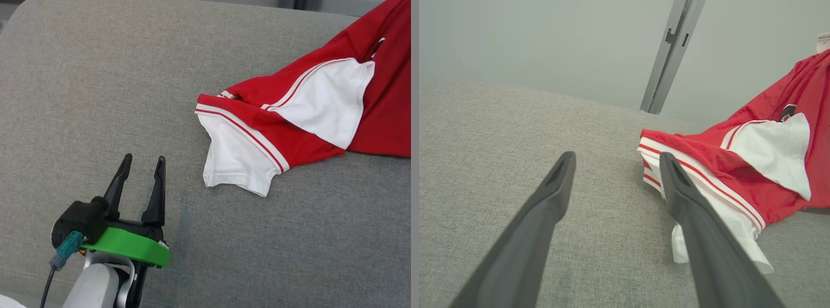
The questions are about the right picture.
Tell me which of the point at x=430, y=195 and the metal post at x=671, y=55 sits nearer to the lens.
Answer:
The nearer one is the point at x=430, y=195.
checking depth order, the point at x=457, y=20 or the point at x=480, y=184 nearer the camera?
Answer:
The point at x=480, y=184 is the nearer one.
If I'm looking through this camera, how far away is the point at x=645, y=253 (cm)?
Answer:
It's about 18.6 centimetres away.
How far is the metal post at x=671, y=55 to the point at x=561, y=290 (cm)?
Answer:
It comes to 65.3 centimetres.
